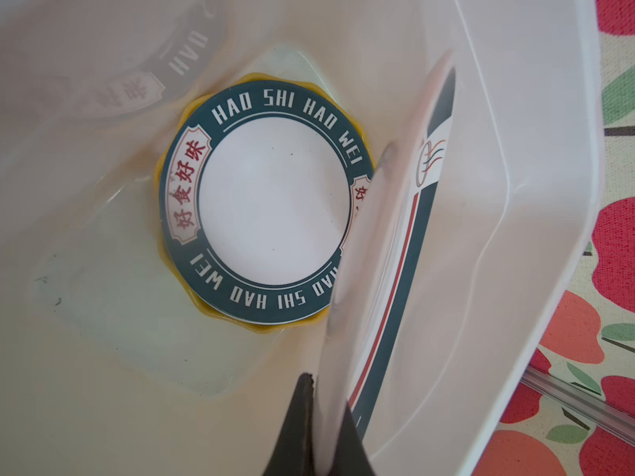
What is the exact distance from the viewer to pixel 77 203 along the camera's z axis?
0.595 feet

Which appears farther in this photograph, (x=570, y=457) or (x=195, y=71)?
(x=570, y=457)

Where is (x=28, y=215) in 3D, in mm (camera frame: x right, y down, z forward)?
(-186, -14, 170)

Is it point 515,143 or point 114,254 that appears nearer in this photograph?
point 515,143

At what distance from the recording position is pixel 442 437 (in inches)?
5.78

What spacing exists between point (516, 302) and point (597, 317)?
40.0 centimetres

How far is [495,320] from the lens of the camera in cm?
16.7

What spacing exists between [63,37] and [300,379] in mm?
235

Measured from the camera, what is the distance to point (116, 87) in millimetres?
181

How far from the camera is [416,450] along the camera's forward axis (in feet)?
0.49

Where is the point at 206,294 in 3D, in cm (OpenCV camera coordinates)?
(-8.2, 3.8, 19.6)

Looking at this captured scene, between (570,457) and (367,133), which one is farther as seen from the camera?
(570,457)

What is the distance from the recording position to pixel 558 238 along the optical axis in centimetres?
17.0

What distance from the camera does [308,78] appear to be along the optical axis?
24.5 cm

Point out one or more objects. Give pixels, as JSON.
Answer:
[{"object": "tilted plate", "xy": [395, 255]}]

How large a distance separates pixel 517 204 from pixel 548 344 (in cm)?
50.5

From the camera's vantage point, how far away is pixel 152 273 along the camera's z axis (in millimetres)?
210

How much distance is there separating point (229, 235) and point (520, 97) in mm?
209
